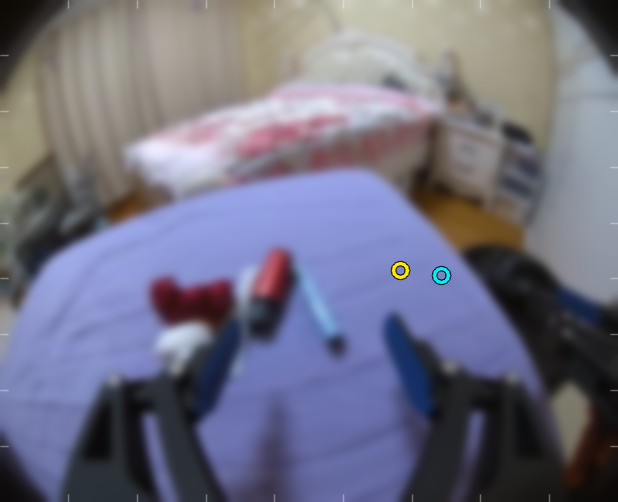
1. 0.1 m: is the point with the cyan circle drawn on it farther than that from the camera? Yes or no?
yes
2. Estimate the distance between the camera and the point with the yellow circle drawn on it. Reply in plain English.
From the lens, the point with the yellow circle drawn on it is about 0.203 m away.
